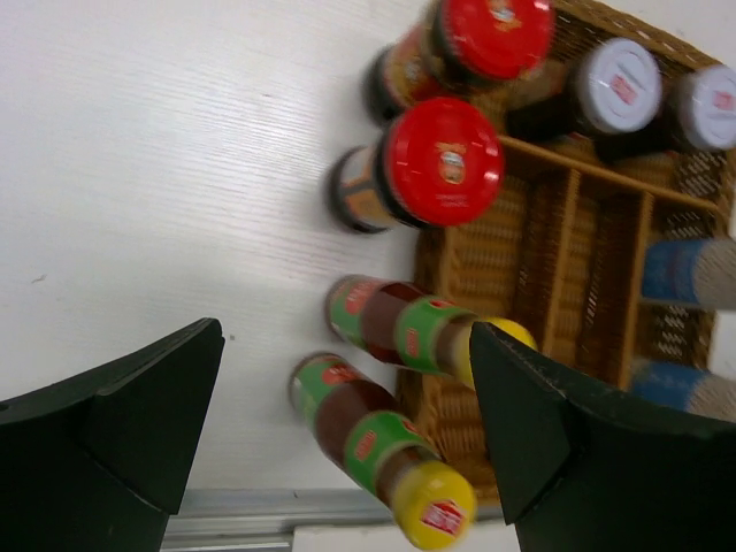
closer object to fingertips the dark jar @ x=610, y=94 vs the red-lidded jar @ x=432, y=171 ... The red-lidded jar.
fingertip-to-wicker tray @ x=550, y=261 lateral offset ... Right 6.3in.
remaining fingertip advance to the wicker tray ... 6.4in.
